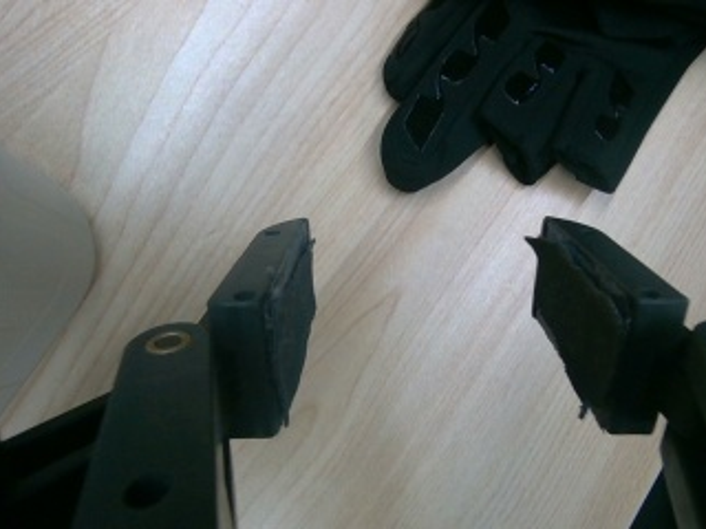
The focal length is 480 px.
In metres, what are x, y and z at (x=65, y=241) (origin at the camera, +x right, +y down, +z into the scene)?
(-0.080, -0.007, 0.141)

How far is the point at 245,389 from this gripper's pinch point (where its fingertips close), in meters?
0.048

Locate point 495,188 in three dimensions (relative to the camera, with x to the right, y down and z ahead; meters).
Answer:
(0.055, -0.029, 0.180)

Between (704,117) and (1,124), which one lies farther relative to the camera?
(704,117)

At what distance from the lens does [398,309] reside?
6.82 inches

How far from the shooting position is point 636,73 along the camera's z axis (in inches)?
6.80

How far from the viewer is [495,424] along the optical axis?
17.2 cm

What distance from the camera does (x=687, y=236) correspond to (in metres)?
0.185

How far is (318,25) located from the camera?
0.181 metres

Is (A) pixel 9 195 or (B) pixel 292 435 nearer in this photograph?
(A) pixel 9 195

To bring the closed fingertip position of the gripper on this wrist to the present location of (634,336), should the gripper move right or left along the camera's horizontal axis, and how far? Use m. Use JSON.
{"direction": "right", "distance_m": 0.030}

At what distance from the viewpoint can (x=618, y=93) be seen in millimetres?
170

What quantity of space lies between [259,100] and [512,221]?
104mm

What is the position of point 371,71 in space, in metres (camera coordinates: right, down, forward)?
(0.007, -0.073, 0.180)

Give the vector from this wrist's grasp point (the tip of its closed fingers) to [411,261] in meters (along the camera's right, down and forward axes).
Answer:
(0.007, 0.003, 0.068)

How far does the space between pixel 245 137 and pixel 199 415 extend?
0.132 metres

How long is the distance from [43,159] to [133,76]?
41 mm

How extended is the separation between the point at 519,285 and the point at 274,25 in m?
0.133

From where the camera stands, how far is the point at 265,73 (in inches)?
6.98

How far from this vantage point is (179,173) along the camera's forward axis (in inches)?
6.77

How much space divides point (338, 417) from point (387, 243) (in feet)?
0.210

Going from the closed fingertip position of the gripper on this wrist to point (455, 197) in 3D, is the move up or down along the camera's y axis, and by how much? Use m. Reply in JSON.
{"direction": "up", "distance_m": 0.021}

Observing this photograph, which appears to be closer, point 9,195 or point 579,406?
point 9,195

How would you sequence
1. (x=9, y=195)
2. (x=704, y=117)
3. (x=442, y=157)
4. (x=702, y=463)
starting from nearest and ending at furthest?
(x=702, y=463) → (x=9, y=195) → (x=442, y=157) → (x=704, y=117)

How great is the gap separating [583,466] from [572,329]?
0.114 metres

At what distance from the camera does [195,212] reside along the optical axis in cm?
17.1

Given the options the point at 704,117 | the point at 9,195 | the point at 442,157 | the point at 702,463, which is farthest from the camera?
the point at 704,117
